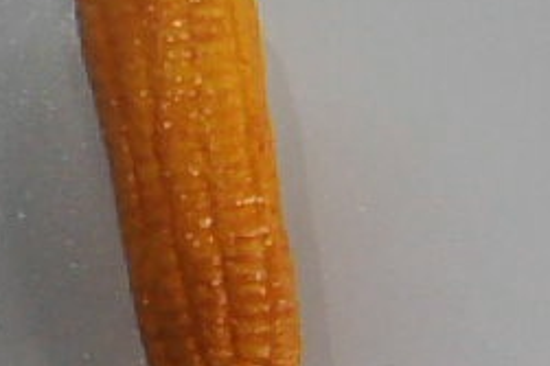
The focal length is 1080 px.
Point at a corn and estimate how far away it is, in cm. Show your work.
Location: (167, 7)
Edge pixels: (117, 197), (275, 172)
Size in pixels = sqrt((275 - 117)**2 + (197 - 172)**2) = 160 px
Actual size ~ 3.7 cm
Distance from the camera = focal length * actual size / size in pixels = 1080 * 3.7 / 160 = 25.0 cm
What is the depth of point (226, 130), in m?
0.247
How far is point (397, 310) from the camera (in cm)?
28.3
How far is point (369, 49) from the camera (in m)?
0.296
